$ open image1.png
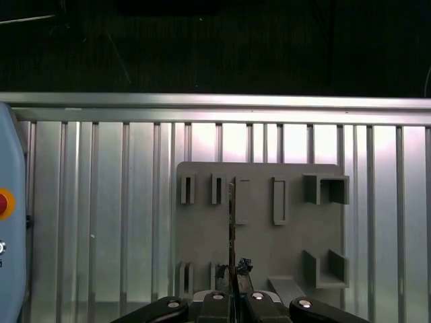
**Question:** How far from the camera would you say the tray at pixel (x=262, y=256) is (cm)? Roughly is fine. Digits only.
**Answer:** 33

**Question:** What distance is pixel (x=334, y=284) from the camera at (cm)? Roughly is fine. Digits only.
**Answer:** 30

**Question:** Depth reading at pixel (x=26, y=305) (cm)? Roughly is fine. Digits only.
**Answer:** 33

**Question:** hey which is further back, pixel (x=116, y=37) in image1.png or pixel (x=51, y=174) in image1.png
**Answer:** pixel (x=116, y=37) in image1.png

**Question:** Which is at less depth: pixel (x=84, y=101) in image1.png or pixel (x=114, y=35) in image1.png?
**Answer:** pixel (x=84, y=101) in image1.png

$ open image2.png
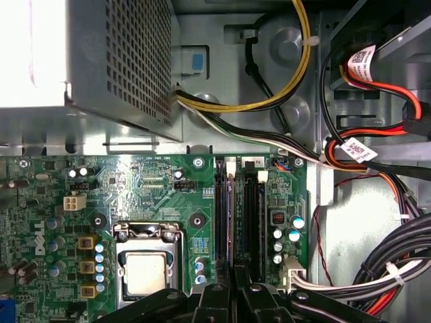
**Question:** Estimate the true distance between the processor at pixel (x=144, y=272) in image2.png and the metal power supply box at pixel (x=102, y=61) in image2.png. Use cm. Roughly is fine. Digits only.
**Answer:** 16

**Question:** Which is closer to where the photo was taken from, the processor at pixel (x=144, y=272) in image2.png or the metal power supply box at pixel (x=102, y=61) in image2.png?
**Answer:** metal power supply box

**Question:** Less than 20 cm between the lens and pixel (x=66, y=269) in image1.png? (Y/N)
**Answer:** N.

